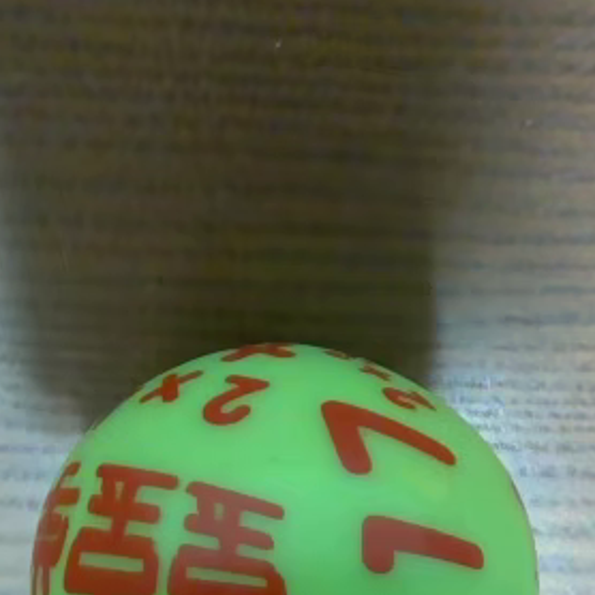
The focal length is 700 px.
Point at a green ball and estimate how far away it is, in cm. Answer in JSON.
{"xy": [287, 555], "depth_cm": 6.4}
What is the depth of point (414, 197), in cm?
10.7
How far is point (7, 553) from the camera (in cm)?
13.2
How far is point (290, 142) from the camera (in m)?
0.103
